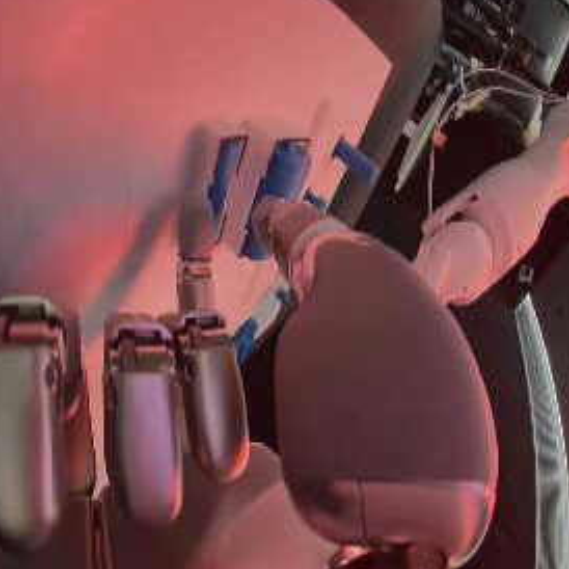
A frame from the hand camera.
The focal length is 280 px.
further back: the point at x=237, y=273 or the point at x=158, y=61 - The point at x=237, y=273.
proximity winner the point at x=366, y=171 vs the point at x=300, y=90 - The point at x=300, y=90.
nearest pick (the point at x=312, y=121, the point at x=289, y=167) - The point at x=289, y=167.
lens-to-point at x=291, y=21 distance - 120 mm.
the point at x=366, y=171 distance from the point at x=158, y=61 - 211 mm.
measured distance the point at x=291, y=21 to the point at x=289, y=167 - 63 mm.
